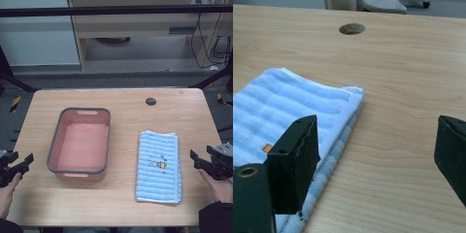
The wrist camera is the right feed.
Operator: what depth is the towel near (x=274, y=111) at
Measure in inches.
Robot: 9.0
Operator: What's the distance to the surface at (x=316, y=203) from the camera position in inches?
Robot: 6.8
Operator: Where along the depth axis is the surface at (x=359, y=200), counting from the camera in inches?
Robot: 6.8
Operator: For this image, determine the depth of the surface at (x=333, y=121). Measure in inches.
Robot: 8.2
Operator: I'm trying to tell which is farther from the camera, the surface at (x=380, y=124) or the surface at (x=378, y=72).
Robot: surface at (x=378, y=72)
Operator: depth from camera for the surface at (x=442, y=124)
Measure in inches.
Robot: 3.5
Operator: distance camera the surface at (x=261, y=13)
Measure in inches.
Robot: 19.2
